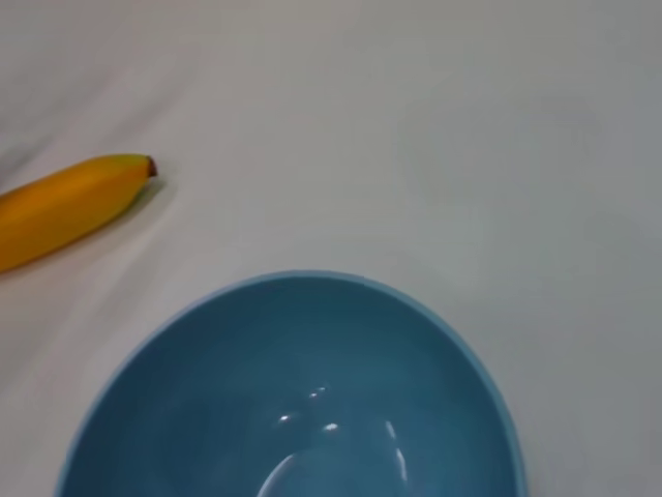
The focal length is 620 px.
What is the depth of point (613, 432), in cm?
23.2
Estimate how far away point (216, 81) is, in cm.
40.6
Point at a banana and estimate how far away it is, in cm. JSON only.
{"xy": [63, 206], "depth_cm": 33.3}
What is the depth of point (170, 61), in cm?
43.1
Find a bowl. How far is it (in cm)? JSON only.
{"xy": [311, 383], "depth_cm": 24.7}
